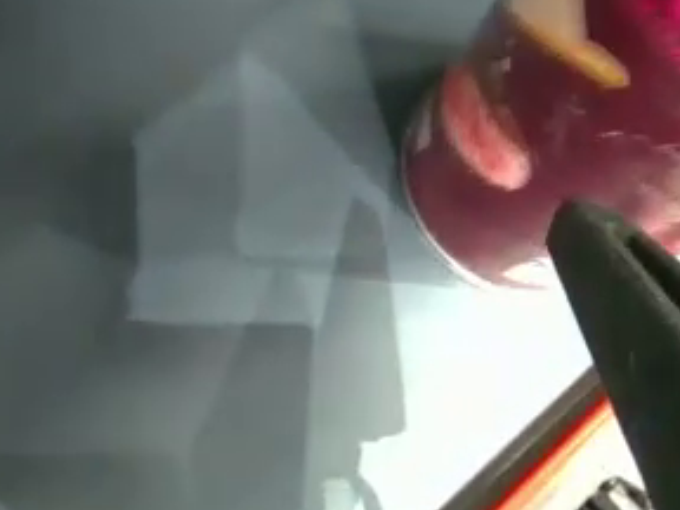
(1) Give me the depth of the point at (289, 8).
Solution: 21.3 centimeters
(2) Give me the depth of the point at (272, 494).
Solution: 18.1 centimeters
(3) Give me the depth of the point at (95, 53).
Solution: 19.7 centimeters
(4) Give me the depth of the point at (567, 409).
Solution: 20.4 centimeters
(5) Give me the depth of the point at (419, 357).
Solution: 19.7 centimeters
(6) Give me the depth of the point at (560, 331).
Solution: 20.7 centimeters
